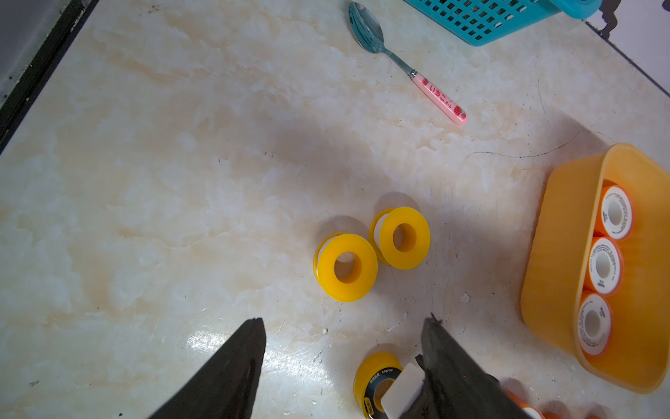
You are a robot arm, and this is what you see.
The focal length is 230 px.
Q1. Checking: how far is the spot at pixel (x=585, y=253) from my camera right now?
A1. 23.5 cm.

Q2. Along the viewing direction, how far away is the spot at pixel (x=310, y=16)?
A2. 24.4 cm.

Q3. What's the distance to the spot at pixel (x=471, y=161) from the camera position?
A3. 28.4 cm.

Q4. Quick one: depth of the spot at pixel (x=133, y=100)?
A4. 20.0 cm.

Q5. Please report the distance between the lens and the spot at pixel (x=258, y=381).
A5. 9.5 cm.

